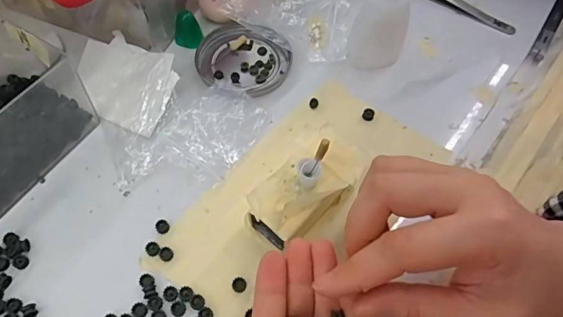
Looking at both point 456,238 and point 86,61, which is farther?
point 86,61

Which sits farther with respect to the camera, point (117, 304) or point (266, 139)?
point (266, 139)

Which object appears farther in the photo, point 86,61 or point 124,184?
point 86,61

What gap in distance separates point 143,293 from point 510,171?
25.9 cm

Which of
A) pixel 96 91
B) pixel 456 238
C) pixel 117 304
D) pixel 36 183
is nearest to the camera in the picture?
pixel 456 238

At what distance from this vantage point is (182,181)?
0.965 ft

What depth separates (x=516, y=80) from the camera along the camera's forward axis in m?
0.355

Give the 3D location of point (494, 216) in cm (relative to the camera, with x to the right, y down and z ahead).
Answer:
(8.9, 2.4, 18.4)

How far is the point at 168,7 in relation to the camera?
344 mm

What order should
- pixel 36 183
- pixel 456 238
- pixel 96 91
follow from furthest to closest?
pixel 96 91
pixel 36 183
pixel 456 238

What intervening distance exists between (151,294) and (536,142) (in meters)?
0.287

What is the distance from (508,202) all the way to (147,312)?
201 millimetres

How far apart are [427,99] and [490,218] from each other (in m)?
0.177

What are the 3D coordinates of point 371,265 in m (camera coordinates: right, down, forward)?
(0.039, 0.047, 0.190)

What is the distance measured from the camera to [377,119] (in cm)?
32.9

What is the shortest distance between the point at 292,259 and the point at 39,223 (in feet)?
0.574

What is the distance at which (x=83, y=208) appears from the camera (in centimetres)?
28.2

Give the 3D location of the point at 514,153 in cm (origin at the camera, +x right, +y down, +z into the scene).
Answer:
(16.7, -0.4, 31.5)

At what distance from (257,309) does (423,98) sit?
21.9cm

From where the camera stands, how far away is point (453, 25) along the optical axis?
0.388m

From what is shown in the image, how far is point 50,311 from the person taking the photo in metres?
0.246

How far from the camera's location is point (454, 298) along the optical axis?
0.201m

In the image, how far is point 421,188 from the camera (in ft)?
0.653
